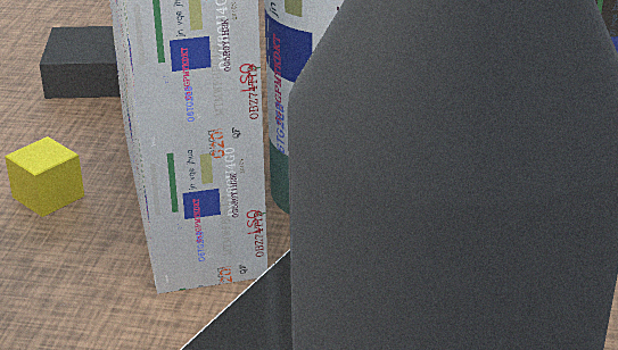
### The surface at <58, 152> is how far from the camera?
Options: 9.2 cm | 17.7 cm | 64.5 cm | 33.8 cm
64.5 cm

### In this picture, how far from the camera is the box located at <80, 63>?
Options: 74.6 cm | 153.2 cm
74.6 cm

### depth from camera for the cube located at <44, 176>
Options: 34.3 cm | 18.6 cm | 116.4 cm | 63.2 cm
63.2 cm

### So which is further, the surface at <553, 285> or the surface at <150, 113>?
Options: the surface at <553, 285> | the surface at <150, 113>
the surface at <150, 113>

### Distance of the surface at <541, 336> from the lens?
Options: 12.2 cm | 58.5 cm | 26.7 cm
26.7 cm

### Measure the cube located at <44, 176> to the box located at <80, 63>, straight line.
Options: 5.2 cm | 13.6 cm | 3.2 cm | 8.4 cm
13.6 cm

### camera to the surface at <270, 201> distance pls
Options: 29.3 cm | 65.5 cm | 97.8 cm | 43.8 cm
65.5 cm

